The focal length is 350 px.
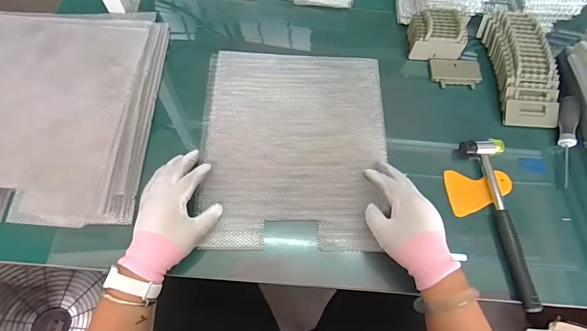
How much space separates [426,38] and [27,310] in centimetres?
101.3

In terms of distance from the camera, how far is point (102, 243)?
48.6 centimetres

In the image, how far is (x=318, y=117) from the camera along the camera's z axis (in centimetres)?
55.0

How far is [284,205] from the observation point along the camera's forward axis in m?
0.495

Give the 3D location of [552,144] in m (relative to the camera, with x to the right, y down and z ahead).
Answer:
(0.428, -0.034, 0.572)

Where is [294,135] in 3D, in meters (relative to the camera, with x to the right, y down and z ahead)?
(0.002, -0.047, 0.541)

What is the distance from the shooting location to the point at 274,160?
0.522 m

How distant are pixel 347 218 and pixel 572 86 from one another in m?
0.445

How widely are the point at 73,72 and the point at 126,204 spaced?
24.0cm

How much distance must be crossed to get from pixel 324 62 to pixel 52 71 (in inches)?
17.09

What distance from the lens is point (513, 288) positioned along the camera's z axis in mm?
467

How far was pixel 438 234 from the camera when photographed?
0.429m

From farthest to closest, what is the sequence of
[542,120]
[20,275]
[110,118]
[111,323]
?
[20,275] > [542,120] > [110,118] > [111,323]

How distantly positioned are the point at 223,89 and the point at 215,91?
0.014 m

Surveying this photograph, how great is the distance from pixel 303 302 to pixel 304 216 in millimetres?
732

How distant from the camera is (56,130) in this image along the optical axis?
0.513 meters

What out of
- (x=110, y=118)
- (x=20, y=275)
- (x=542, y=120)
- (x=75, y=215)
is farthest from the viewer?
(x=20, y=275)

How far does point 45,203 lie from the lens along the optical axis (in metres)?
0.452

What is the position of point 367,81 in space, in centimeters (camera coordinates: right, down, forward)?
(11.9, -13.5, 55.8)

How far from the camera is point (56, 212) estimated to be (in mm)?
450

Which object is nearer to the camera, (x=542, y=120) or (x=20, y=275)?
(x=542, y=120)

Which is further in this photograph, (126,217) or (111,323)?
(126,217)

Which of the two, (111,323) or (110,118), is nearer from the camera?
(111,323)
